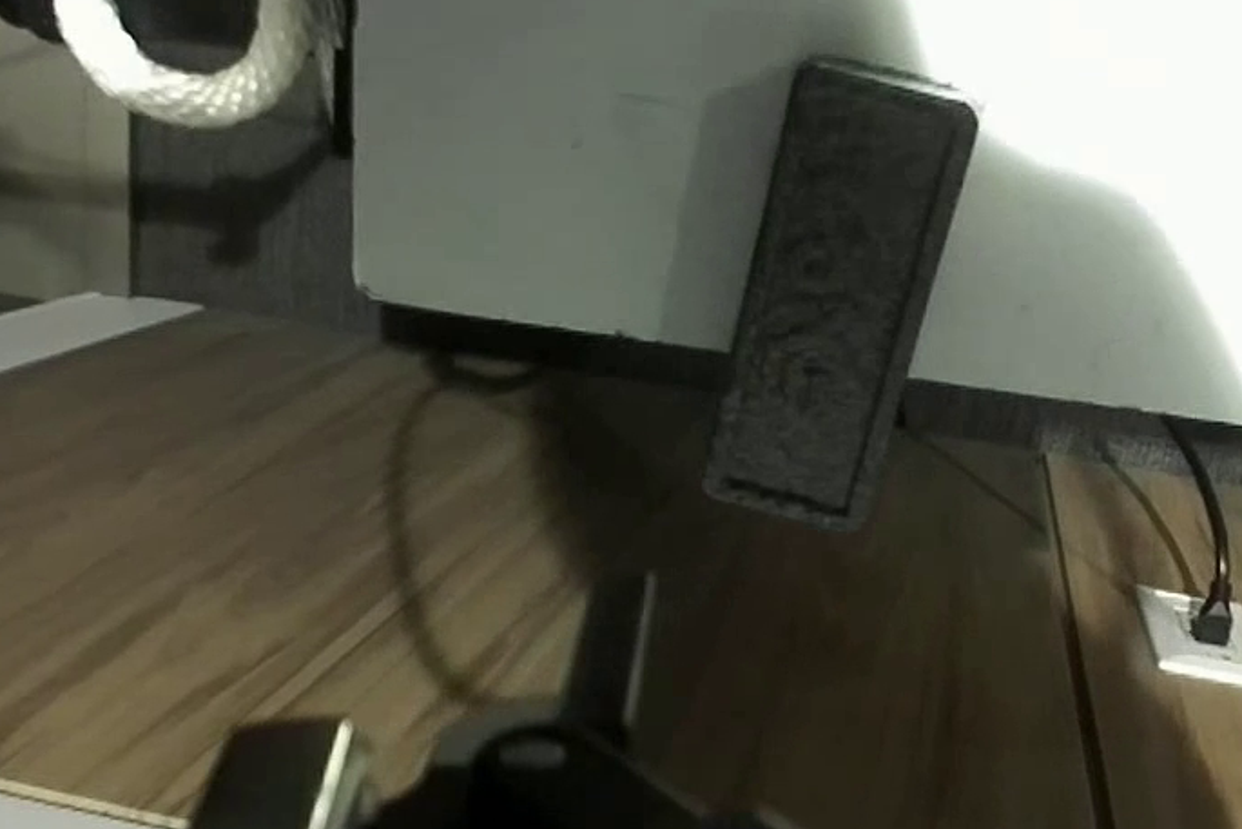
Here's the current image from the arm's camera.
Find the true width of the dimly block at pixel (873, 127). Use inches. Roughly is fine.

2 inches

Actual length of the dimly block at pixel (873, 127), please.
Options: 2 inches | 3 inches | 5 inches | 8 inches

5 inches

